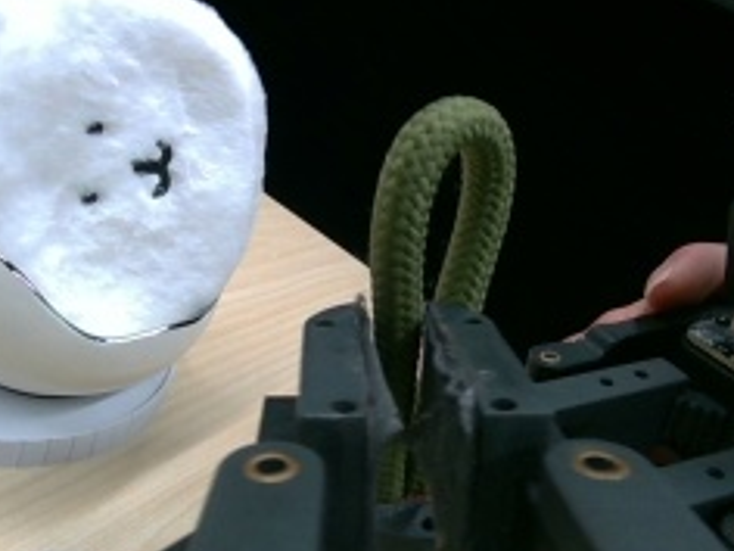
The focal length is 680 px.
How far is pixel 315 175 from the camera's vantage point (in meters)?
1.17

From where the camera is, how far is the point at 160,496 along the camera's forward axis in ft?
0.93

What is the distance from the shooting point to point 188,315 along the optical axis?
0.28 meters

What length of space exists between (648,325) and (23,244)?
20.9 cm

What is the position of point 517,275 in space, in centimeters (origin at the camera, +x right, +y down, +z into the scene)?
(22.9, 0.1, 104.5)

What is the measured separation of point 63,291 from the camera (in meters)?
0.25

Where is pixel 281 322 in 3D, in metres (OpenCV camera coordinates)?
(-0.057, 0.031, 0.448)

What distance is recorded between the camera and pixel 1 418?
0.26 meters

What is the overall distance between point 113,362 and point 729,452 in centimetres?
20.8

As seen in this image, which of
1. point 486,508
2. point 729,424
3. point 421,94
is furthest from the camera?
point 421,94

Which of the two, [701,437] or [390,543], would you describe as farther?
[701,437]

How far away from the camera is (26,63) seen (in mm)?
229

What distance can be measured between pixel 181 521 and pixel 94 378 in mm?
72

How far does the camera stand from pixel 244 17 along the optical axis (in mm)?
1180

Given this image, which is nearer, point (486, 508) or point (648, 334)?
point (486, 508)

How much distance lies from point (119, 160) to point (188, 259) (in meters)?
0.05

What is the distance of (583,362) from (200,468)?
0.20 meters

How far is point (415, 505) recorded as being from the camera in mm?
104

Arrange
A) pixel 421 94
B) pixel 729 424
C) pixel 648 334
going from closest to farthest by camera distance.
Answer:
1. pixel 729 424
2. pixel 648 334
3. pixel 421 94

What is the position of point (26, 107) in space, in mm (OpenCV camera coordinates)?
(-119, -58, 232)

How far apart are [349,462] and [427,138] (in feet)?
0.16

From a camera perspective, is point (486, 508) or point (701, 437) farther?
point (701, 437)

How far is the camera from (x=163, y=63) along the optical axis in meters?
0.27
